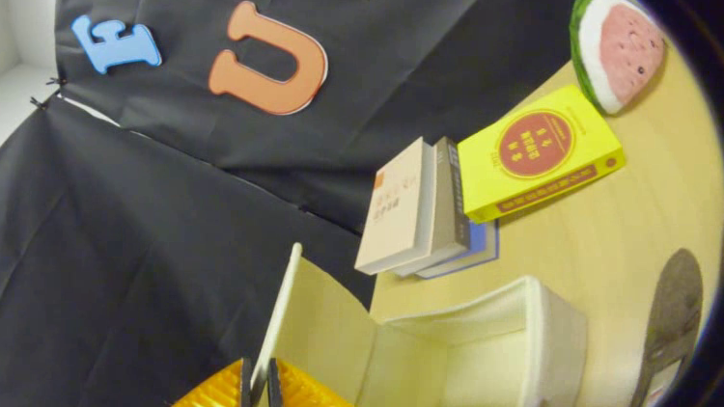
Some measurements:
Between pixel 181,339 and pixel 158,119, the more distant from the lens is pixel 158,119.
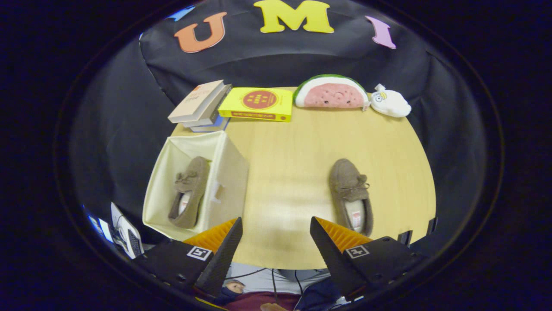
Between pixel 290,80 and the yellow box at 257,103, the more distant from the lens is pixel 290,80.
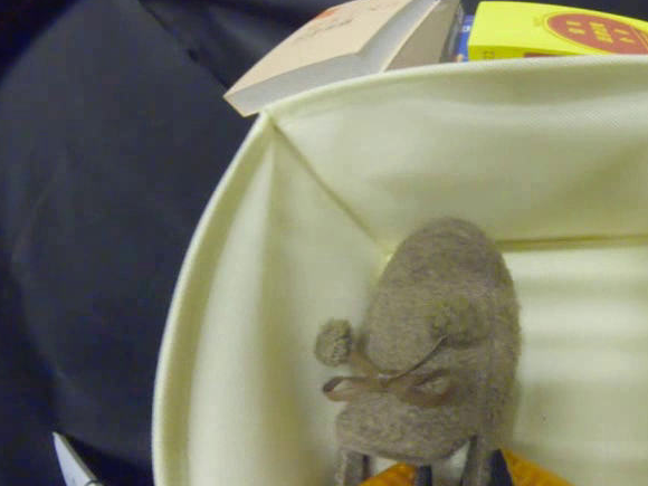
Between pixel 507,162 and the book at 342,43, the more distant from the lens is the book at 342,43.
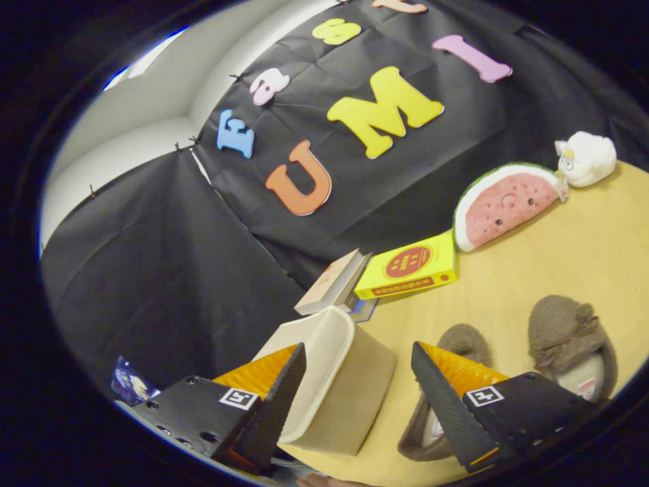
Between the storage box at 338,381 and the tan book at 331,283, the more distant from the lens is the tan book.
